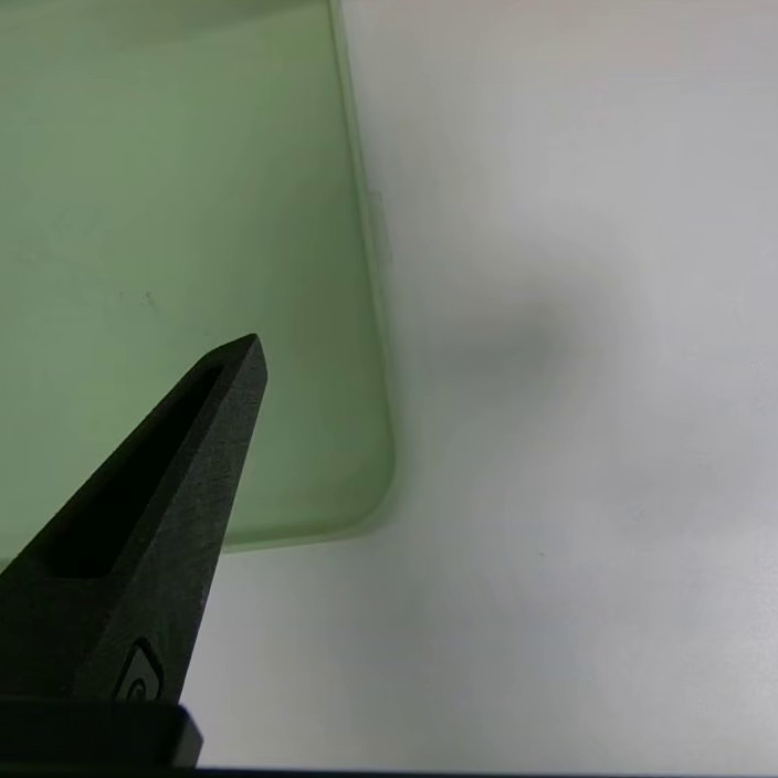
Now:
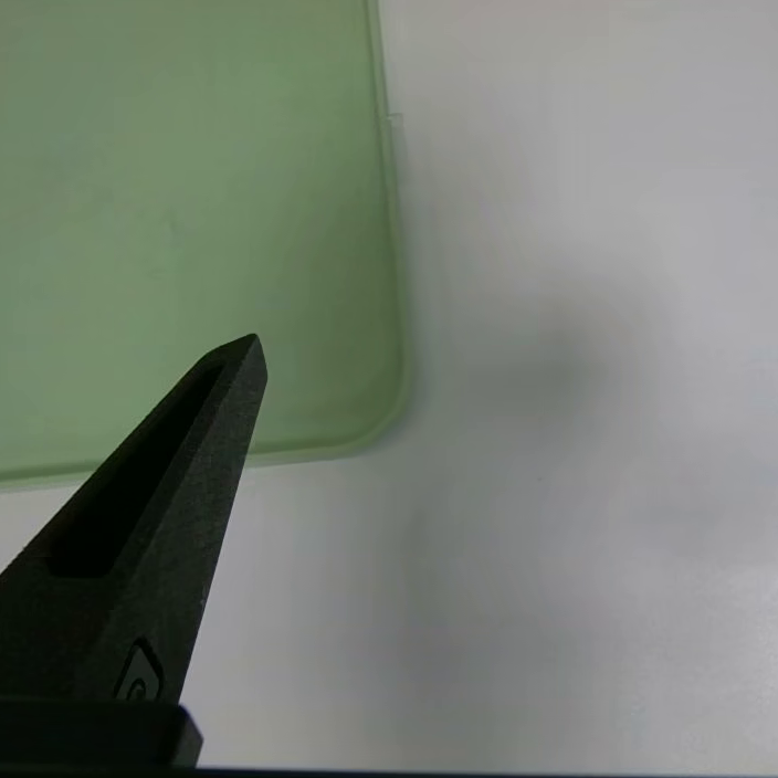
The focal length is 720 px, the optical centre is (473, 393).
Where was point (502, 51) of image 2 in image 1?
[479, 132]
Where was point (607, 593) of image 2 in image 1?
[601, 666]
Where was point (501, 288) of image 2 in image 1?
[487, 370]
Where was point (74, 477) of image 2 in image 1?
hidden
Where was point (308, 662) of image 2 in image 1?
[313, 739]
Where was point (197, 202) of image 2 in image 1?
[180, 287]
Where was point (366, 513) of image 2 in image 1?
[363, 593]
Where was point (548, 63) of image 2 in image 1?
[525, 145]
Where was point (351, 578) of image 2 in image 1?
[352, 656]
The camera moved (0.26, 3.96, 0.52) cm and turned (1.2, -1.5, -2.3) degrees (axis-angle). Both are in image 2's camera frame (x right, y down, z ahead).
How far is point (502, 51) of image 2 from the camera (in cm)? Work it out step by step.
Match in image 1: (479, 132)
Lens distortion: small
With the camera's turn undone = (479, 132) rotated by (-1.2, 1.5, 2.3) degrees = (508, 150)
Shift in y = 150 - 51 = 99 px
Pixels from centre = 150 - 393 = -243 px
Depth = (focal length * move down - pixels from centre * move ahead) / shift = (720 * 3.96 - (-243) * 0.52) / 99 = (2851.2 - (-126.36)) / 99 = 2977.56 / 99 = 30.1 cm
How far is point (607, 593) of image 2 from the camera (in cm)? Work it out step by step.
Match in image 1: (601, 666)
Lens distortion: small
With the camera's turn undone = (601, 666) rotated by (-1.2, 1.5, 2.3) degrees = (610, 690)
Shift in y = 690 - 593 = 97 px
Pixels from centre = 690 - 393 = 297 px
Depth = (focal length * move down - pixels from centre * move ahead) / shift = (720 * 3.96 - 297 * 0.52) / 97 = (2851.2 - 154.44) / 97 = 2696.76 / 97 = 27.8 cm
